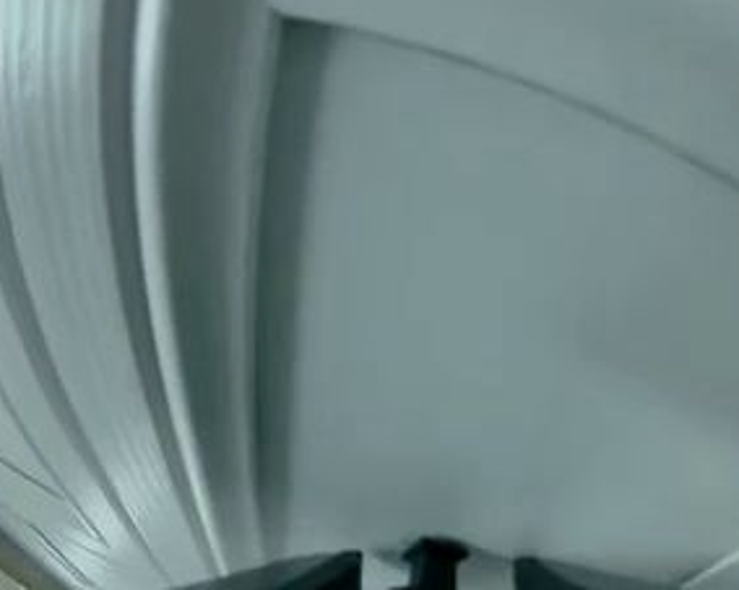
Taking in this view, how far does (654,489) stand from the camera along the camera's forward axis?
58 mm

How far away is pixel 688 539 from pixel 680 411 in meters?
0.053

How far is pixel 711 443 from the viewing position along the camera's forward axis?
0.050 metres

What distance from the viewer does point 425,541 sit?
0.297 ft

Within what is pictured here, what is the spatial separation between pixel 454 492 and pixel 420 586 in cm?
3.0

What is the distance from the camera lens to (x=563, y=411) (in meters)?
0.065

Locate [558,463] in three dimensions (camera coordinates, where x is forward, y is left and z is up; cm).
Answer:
(6.8, -3.7, -3.4)

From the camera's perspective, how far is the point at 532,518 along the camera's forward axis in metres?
0.078

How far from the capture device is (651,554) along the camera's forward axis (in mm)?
72

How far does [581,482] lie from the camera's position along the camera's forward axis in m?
0.070

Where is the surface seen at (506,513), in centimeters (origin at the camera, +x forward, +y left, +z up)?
(7.8, -3.1, -5.0)

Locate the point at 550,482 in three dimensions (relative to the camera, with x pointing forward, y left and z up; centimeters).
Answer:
(7.0, -3.7, -3.9)

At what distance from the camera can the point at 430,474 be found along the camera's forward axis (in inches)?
3.09

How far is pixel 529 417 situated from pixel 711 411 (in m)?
0.032

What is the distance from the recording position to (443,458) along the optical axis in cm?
7.6
